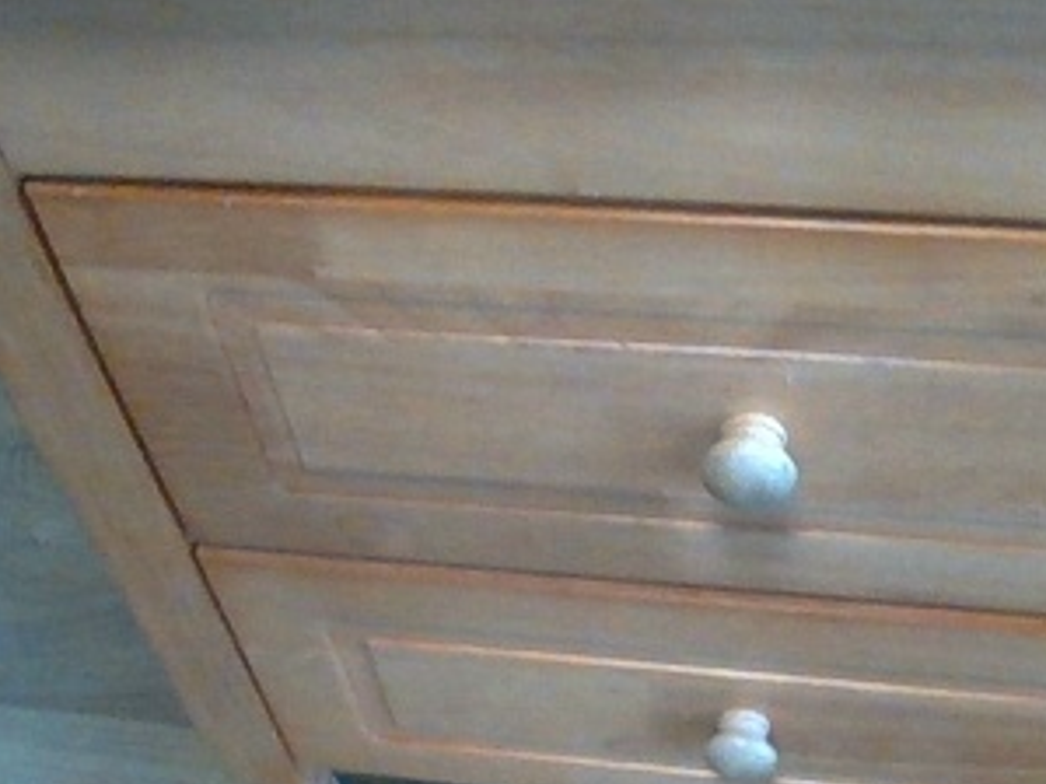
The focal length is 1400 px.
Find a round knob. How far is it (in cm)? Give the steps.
Pixel: (746, 467)
Endpoints: (750, 414), (750, 509)
Size in pixels = 509 − 414 = 95 px
Real size ≈ 2.5 cm
Depth = focal length × real size ÷ size in pixels = 1400 × 2.5 ÷ 95 = 36.8 cm
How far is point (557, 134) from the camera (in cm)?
30.6
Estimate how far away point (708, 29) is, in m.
0.28
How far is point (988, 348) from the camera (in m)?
0.34
